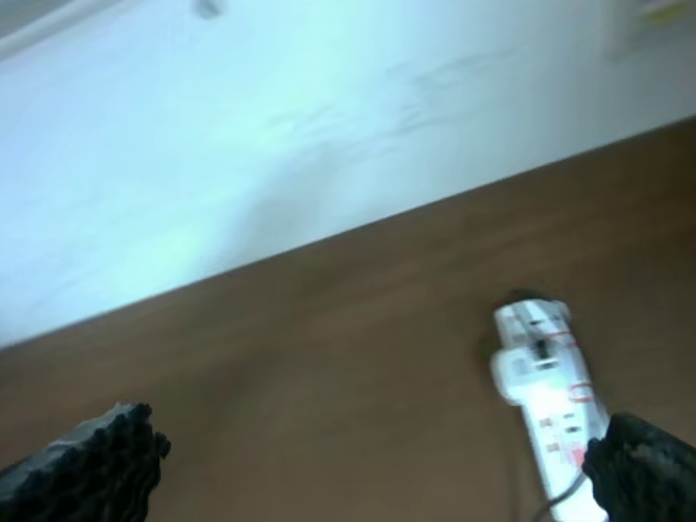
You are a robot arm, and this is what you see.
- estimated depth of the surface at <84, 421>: 67 cm.
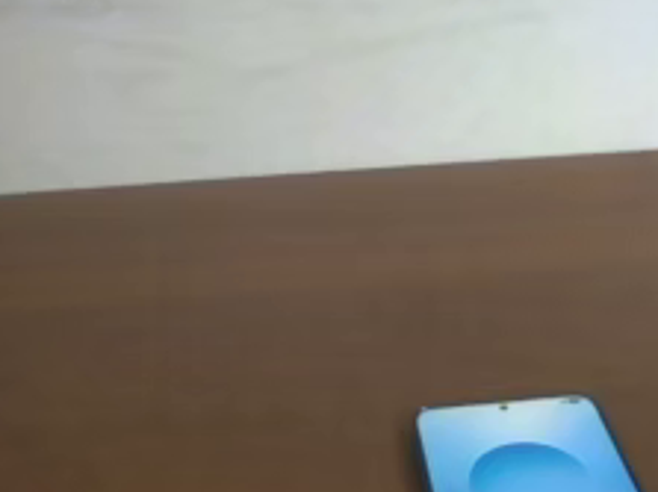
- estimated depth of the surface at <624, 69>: 61 cm.
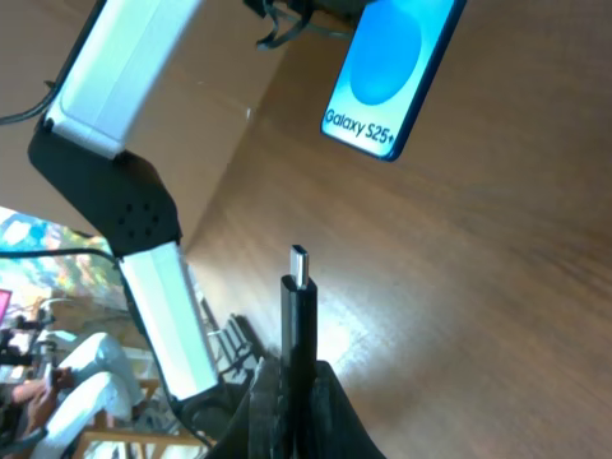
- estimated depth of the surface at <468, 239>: 44 cm.
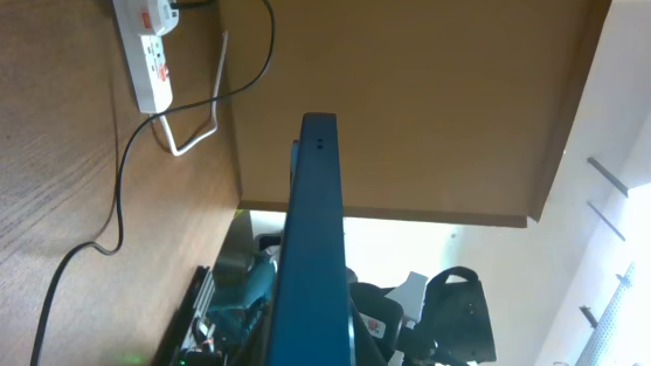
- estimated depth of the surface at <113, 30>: 43 cm.
